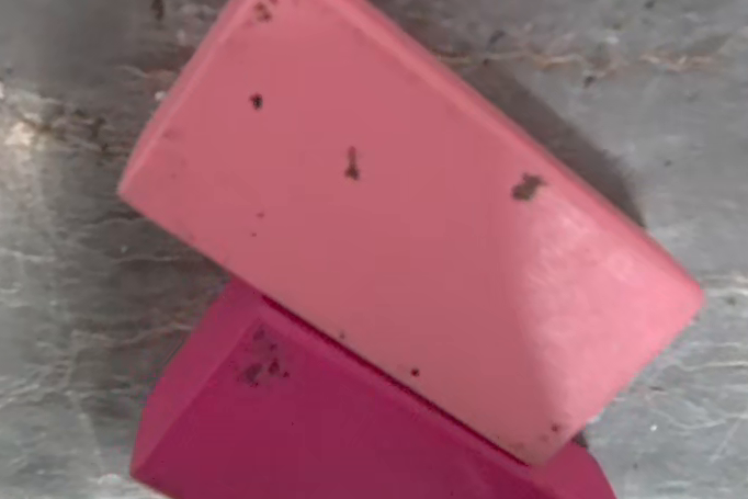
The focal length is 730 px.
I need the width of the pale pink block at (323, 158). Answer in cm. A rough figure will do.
Around 3 cm across.
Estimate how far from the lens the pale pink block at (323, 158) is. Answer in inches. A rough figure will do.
Close to 3 in.
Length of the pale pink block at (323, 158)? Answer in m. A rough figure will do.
Around 0.06 m, longest side.
